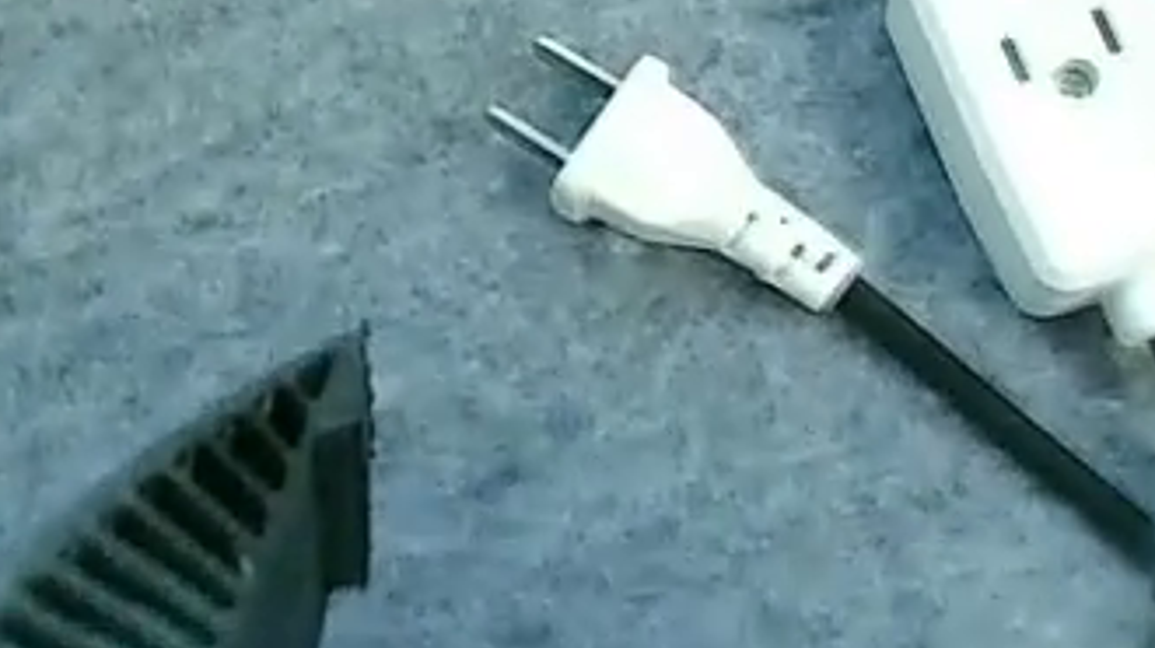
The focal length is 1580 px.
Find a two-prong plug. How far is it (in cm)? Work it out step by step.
Pixel: (659, 169)
Endpoints: (626, 234), (726, 131)
Apparent size = √((726 - 626)² + (234 - 131)²) = 144 px
Physical size ≈ 2.0 cm
Depth = focal length × physical size / apparent size = 1580 × 2.0 / 144 = 21.9 cm
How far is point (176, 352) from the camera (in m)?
0.23
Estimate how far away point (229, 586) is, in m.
0.10
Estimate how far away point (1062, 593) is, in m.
0.20
